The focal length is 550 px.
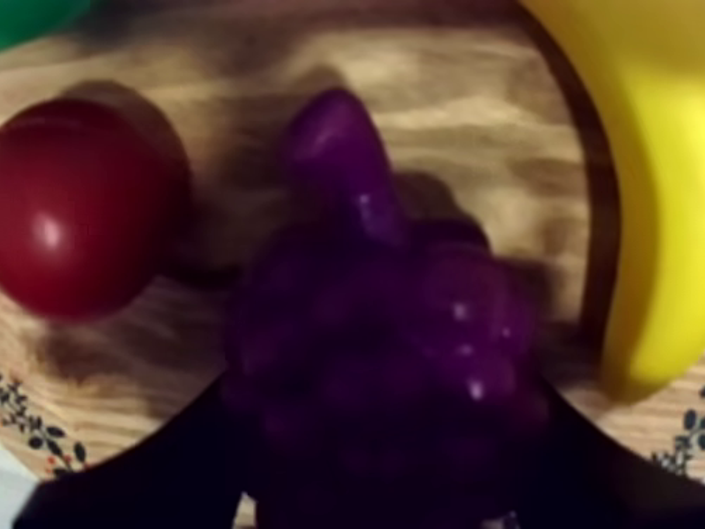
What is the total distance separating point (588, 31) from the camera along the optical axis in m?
0.085

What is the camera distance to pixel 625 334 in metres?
0.110

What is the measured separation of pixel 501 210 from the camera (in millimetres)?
125

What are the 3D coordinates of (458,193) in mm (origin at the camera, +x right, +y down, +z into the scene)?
(24, -16, 124)

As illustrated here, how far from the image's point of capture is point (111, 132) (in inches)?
3.84

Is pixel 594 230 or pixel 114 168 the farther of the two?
pixel 594 230

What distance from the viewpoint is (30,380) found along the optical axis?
14.8 cm

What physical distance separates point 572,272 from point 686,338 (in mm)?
35

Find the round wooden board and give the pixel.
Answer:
(331,86)

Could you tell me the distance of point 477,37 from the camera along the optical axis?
0.111 metres

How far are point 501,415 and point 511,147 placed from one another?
0.204 feet

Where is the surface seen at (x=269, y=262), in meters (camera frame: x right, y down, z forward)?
(-0.015, 0.000, 0.096)

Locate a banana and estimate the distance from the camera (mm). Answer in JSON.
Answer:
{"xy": [670, 183], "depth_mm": 89}

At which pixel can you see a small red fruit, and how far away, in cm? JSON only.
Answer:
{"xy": [72, 204], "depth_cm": 8.9}

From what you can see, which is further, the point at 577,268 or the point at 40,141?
the point at 577,268

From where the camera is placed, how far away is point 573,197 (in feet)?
0.400

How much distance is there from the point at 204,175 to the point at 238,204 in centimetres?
1.1

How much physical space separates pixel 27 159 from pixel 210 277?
0.191ft

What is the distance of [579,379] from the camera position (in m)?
0.138
